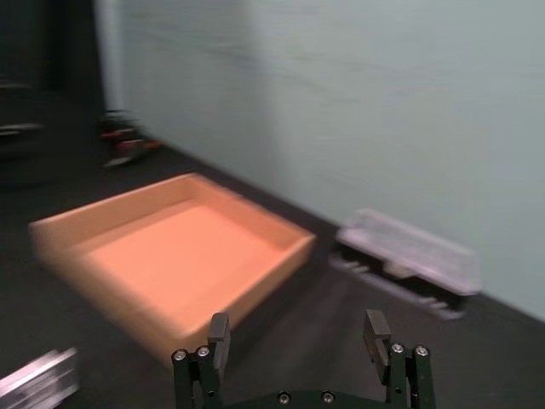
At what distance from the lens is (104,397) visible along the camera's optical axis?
236mm

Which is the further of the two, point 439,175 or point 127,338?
point 439,175

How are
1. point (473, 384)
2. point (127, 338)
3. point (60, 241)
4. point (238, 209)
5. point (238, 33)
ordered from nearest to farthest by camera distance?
point (127, 338)
point (473, 384)
point (60, 241)
point (238, 209)
point (238, 33)

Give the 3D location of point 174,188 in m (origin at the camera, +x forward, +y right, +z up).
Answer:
(0.461, -0.133, 0.023)

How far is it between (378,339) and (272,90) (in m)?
0.740

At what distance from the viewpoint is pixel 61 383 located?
0.218 metres

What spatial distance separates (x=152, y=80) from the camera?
101.0 centimetres

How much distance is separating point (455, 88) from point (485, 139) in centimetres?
10.8

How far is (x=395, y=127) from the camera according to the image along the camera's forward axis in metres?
0.680

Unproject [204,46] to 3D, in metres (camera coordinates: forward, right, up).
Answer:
(0.870, -0.175, 0.414)

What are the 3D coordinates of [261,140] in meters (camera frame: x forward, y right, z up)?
(0.866, -0.028, 0.168)

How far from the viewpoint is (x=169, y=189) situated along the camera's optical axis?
1.485 ft

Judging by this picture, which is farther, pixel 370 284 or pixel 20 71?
pixel 20 71

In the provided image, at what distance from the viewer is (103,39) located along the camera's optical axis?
3.341 feet

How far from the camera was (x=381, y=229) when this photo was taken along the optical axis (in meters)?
0.432

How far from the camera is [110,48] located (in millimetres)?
1045

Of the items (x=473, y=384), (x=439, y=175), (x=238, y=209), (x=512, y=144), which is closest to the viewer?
(x=473, y=384)

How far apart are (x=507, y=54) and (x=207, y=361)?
66.7cm

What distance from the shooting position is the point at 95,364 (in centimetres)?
25.4

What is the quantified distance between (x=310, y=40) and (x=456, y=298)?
58.8 cm

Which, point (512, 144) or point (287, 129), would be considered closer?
point (512, 144)

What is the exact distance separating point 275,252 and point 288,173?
1.475 ft

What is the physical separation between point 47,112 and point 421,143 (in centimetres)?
74.9
